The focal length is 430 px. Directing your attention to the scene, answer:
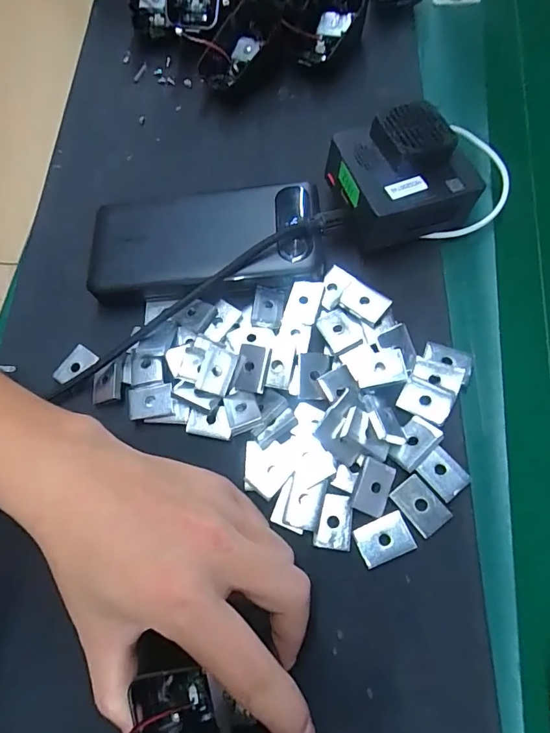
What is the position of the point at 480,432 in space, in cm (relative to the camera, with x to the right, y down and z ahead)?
(11.6, 3.7, 24.3)

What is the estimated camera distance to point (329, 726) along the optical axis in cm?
20.5

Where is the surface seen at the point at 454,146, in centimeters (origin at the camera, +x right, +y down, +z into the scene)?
(10.8, -13.2, 25.9)

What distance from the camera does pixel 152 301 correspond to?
0.29 meters

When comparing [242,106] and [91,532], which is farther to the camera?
[242,106]

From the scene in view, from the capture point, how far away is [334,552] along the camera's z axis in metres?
0.23

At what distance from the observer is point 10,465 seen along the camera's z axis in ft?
0.64

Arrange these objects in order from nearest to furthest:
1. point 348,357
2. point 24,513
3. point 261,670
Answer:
point 261,670
point 24,513
point 348,357

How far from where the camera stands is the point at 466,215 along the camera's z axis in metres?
0.28

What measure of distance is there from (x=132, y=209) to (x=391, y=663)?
12.29 inches

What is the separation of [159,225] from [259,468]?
17.1 centimetres

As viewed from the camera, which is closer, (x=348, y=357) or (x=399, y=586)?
(x=399, y=586)

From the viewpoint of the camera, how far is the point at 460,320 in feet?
0.87

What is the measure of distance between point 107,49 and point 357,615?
1.612ft

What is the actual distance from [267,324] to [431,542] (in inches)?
6.04

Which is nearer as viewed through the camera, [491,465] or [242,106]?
[491,465]

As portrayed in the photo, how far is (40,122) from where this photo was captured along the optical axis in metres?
0.90

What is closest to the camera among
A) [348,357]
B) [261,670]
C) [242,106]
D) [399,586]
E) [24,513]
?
[261,670]

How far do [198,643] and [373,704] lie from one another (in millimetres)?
103

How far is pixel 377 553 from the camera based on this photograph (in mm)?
226

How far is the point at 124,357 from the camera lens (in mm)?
280

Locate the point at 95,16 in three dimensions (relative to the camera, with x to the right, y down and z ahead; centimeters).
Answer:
(-17.0, -33.2, 40.9)

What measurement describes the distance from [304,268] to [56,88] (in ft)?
2.66
